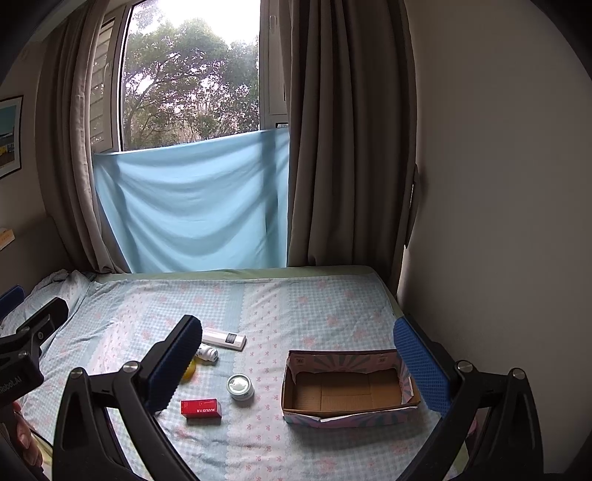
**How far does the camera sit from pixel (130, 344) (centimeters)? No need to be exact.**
63 cm

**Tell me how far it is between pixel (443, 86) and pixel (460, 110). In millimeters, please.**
135 mm

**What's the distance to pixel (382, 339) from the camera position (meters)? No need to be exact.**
0.67 m

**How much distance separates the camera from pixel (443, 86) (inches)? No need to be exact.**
20 in

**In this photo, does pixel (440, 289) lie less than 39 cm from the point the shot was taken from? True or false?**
false

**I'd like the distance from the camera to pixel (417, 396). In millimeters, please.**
393 mm

